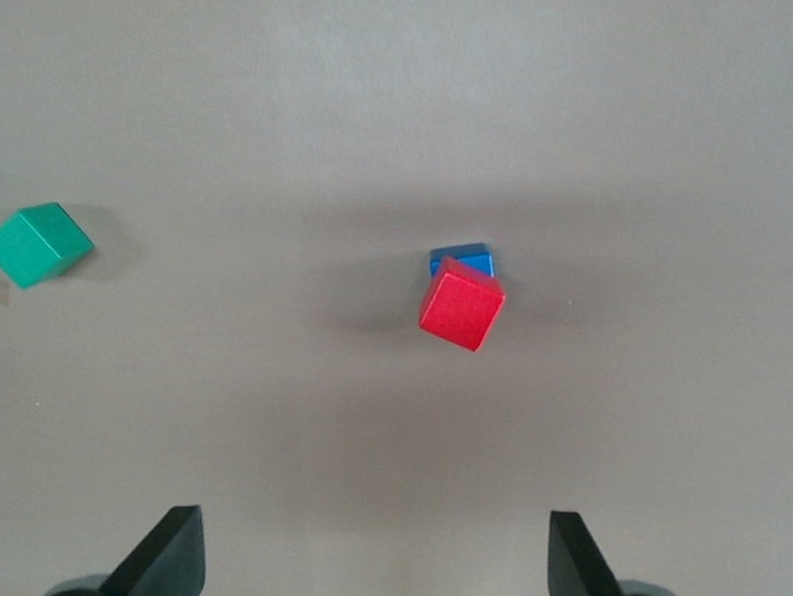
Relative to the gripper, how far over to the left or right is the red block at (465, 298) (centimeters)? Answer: Approximately 4.6 cm to the right.
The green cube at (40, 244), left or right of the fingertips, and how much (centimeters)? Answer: My estimate is 29.4 cm to the left.
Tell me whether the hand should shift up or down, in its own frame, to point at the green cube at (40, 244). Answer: Move up.
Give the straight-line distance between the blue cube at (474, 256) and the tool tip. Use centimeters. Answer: Roughly 33.2 cm.
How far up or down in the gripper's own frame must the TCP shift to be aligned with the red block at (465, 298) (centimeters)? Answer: It's 3.6 cm up in the gripper's frame.
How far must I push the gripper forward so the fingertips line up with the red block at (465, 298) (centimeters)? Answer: Close to 26.8 cm.
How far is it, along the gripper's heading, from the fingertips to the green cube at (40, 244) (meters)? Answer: Estimated 0.321 m.
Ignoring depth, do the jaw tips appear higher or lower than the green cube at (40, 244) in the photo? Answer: In the photo, the jaw tips appear lower than the green cube at (40, 244).
